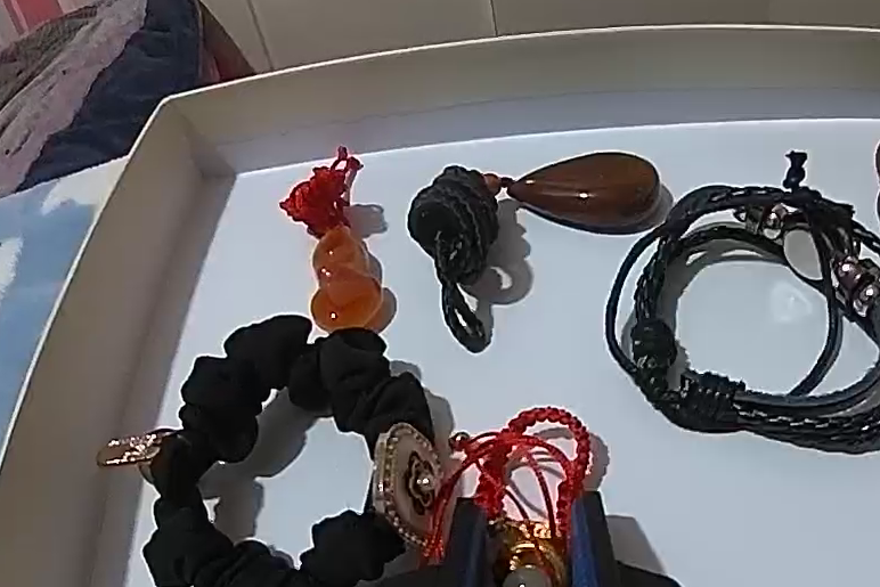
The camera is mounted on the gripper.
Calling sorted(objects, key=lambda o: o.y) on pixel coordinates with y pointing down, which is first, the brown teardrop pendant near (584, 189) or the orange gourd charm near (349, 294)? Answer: The brown teardrop pendant
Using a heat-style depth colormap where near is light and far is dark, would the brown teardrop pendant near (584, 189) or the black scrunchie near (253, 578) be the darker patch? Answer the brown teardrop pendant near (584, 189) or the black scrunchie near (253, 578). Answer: The brown teardrop pendant
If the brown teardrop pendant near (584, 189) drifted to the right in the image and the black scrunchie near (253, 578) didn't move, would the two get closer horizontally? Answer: No
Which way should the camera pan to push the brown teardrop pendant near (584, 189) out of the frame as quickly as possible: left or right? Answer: Left
